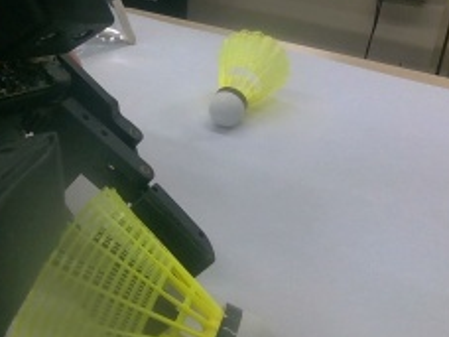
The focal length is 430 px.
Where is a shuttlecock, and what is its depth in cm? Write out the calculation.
Location: (253, 56)
Endpoints: (220, 75), (278, 86)
Apparent size = √((278 − 220)² + (86 − 75)²) = 59 px
Actual size ≈ 4.8 cm
Distance from the camera = focal length × actual size / apparent size = 430 × 4.8 / 59 = 35.0 cm
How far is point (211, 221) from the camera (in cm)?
23.0
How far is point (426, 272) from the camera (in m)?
0.20
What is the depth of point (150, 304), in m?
0.13
